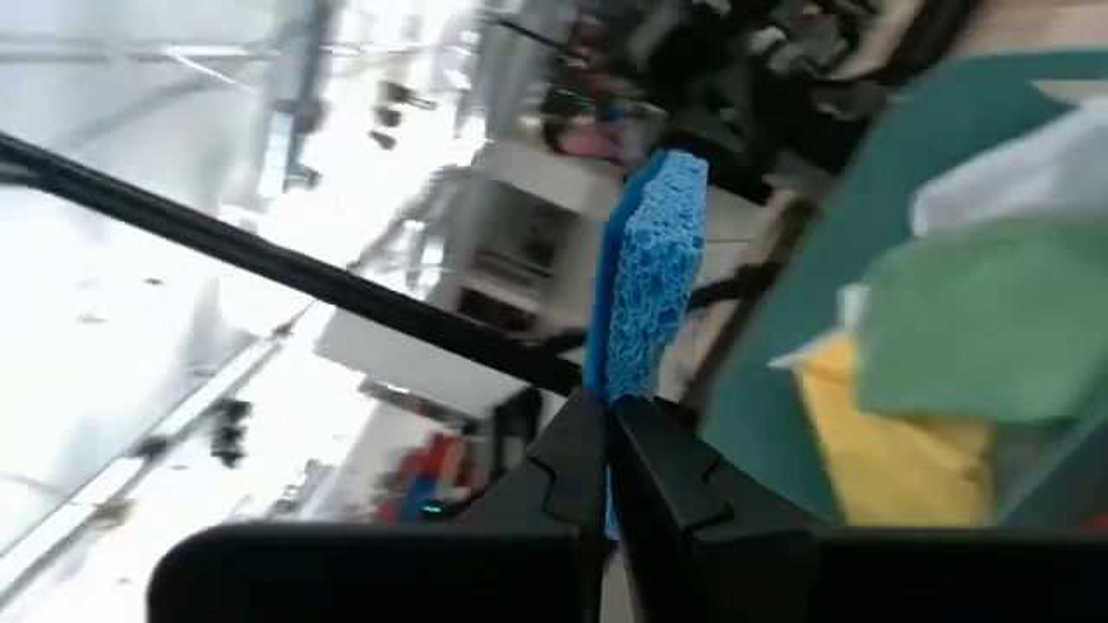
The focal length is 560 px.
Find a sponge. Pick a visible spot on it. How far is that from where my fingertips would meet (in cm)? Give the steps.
Where the fingertips would meet: at (608, 410), depth ≈ 10.9 cm
Sponge: at (644, 260), depth ≈ 9.3 cm
Forward = object depth - fingertip depth = 9.3 - 10.9 = -1.6 cm
Right of the fingertips ≈ 0.4 cm
Down from the fingertips ≈ -2.7 cm
Total distance = sqrt(forward^2 + right^2 + down^2) = sqrt((-1.6)^2 + 0.4^2 + (-2.7)^2) = 3.2 cm
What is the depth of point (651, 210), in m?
0.102
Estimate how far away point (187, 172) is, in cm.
322.9
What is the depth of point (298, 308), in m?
3.814
